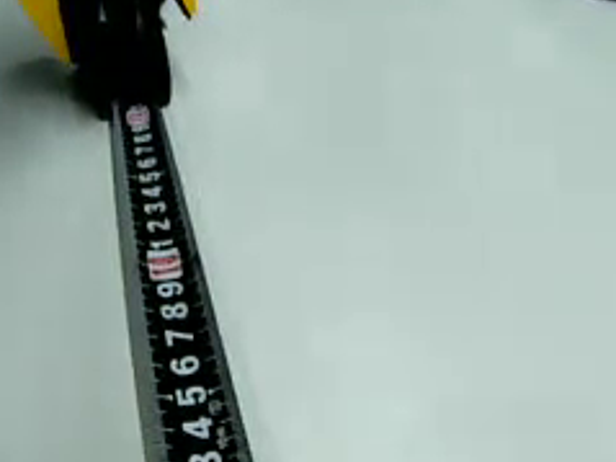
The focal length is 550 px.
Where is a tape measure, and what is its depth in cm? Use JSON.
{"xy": [199, 450], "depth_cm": 13.4}
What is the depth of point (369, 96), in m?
0.255
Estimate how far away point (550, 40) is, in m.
0.296
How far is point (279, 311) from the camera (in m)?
0.175
